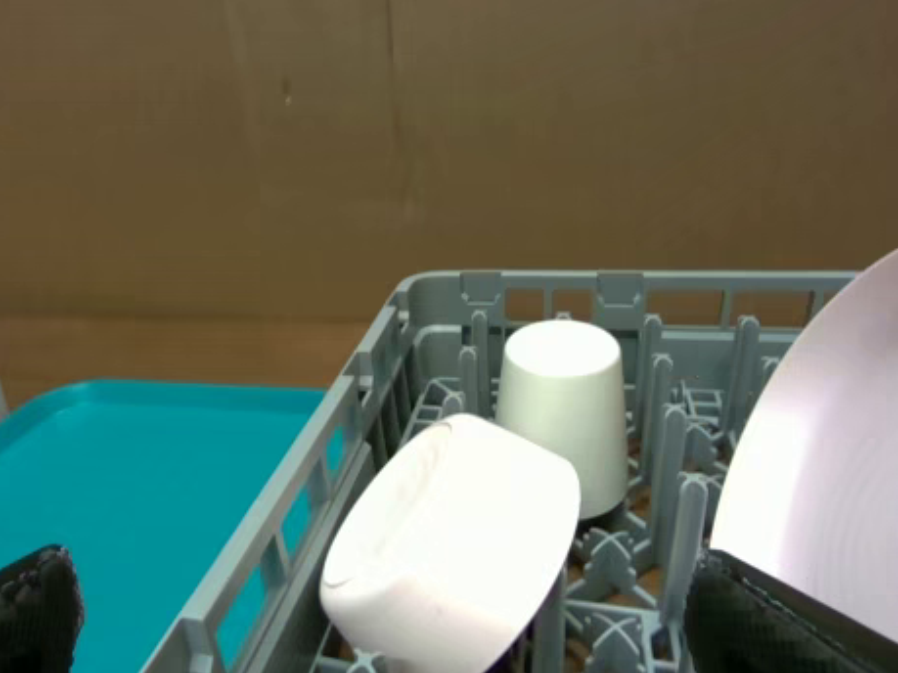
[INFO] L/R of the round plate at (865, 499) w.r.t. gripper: Right
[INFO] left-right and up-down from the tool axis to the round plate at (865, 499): Right 17 cm / down 7 cm
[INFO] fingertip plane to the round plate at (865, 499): 11 cm
